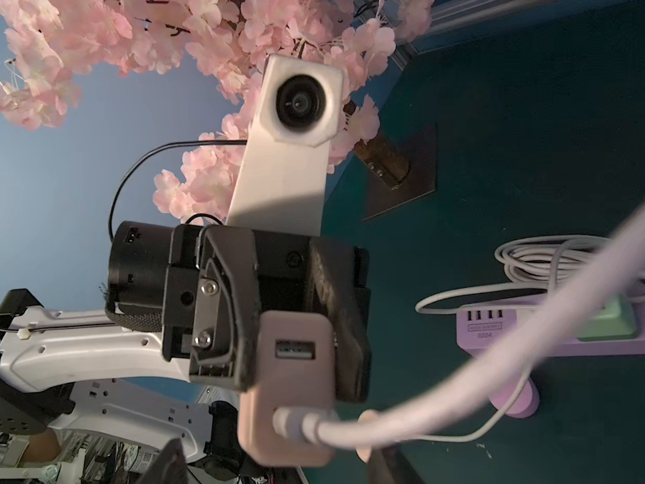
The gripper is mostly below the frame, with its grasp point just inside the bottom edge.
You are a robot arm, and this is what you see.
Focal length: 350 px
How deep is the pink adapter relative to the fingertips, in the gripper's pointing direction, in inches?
0.8 inches
